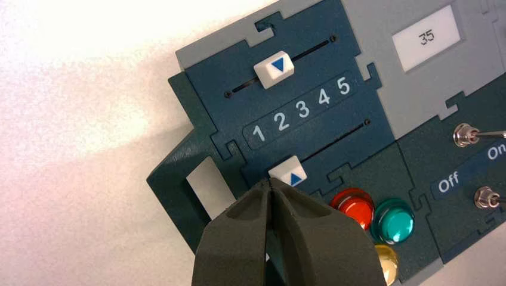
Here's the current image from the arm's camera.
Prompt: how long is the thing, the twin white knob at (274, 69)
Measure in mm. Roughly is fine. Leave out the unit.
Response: 19

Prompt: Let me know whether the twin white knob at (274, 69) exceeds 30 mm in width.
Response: No

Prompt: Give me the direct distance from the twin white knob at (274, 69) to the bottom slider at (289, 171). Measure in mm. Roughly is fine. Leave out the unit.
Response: 58

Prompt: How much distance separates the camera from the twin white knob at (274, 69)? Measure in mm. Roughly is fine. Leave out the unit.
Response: 132

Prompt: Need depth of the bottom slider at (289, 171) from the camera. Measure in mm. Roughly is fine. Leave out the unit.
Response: 151

